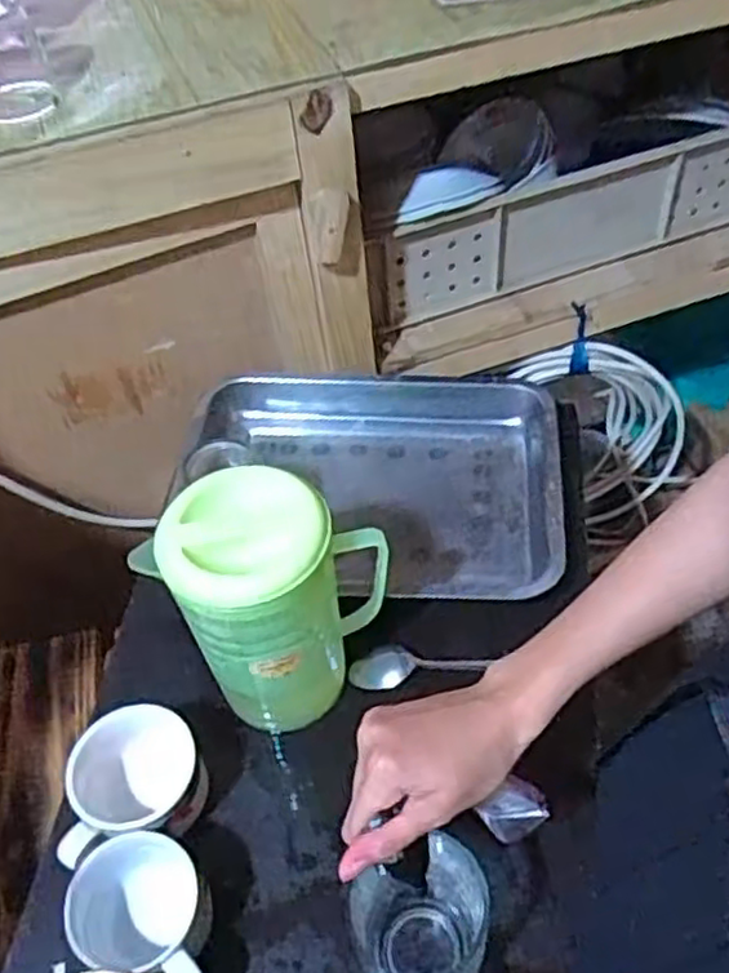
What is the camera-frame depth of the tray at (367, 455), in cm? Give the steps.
Edge pixels: (171, 482), (565, 492)
Actual size parallel to the image plane ≈ 37.0 cm
Size in pixels = sqrt((565 - 171)^2 + (492 - 482)^2) = 394 px
Focal length ≈ 840 px
Distance = focal length * actual size / size in pixels = 840 * 37.0 / 394 = 78.9 cm
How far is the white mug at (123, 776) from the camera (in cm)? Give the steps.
Edge pixels: (178, 713), (62, 865)
Actual size parallel to the image plane ≈ 13.6 cm
Size in pixels = sqrt((178 - 62)^2 + (865 - 713)^2) = 191 px
Distance = focal length * actual size / size in pixels = 840 * 13.6 / 191 = 59.8 cm
